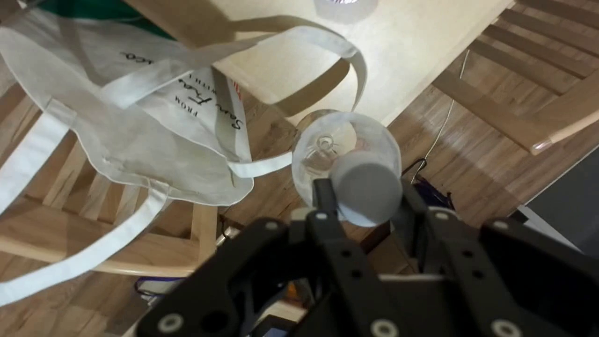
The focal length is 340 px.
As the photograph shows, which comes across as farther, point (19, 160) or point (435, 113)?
point (435, 113)

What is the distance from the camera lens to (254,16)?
0.433 m

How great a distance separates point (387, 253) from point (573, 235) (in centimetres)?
117.5

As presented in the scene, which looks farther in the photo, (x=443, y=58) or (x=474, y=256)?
(x=443, y=58)

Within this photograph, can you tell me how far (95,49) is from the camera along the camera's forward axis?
441 mm

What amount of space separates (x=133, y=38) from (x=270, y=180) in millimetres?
1094

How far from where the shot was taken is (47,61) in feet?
1.221

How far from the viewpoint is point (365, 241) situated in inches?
76.76

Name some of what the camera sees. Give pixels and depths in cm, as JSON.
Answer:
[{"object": "open tote bag", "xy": [206, 103], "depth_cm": 51.9}]

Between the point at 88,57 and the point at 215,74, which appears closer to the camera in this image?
the point at 88,57

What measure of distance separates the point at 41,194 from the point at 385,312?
1.796 feet

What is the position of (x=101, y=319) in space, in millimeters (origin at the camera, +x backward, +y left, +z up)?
(-2048, 1194, -897)

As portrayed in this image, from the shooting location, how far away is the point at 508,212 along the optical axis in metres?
2.241

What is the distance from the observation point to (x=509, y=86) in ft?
5.051

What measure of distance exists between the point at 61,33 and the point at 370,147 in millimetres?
435

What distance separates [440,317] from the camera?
0.084 m

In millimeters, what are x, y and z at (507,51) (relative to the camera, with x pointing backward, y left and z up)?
(-734, -441, 251)

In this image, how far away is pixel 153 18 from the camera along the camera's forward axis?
16.05 inches
